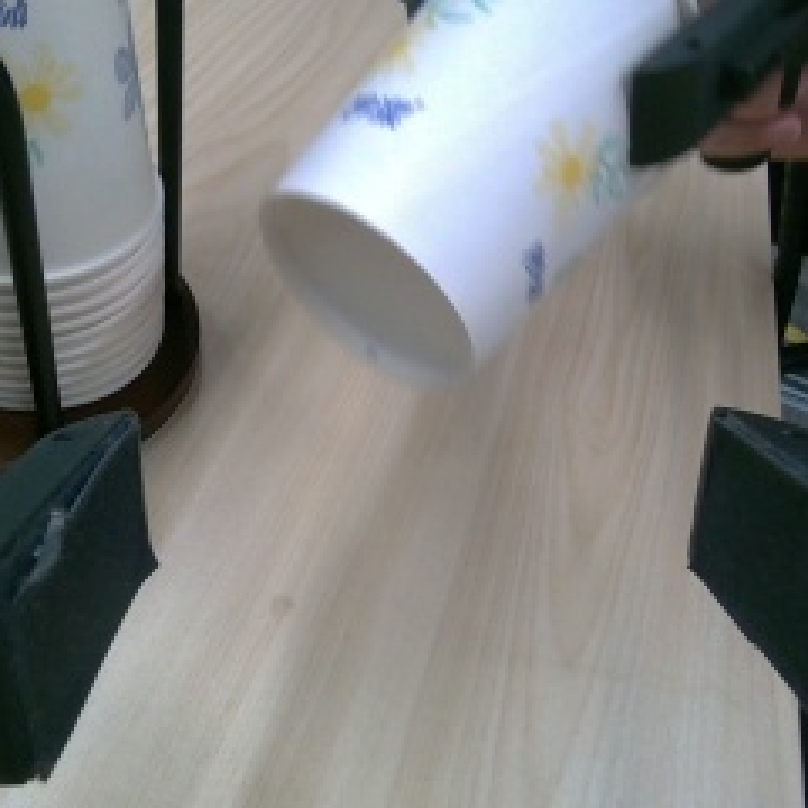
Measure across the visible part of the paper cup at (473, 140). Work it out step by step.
True size: about 5.3 cm
Endpoints: (382, 63), (590, 239)
Size in pixels = sqrt((590 - 382)^2 + (239 - 63)^2) = 272 px
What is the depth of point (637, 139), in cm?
14.3
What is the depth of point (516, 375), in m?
0.275
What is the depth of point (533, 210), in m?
0.134
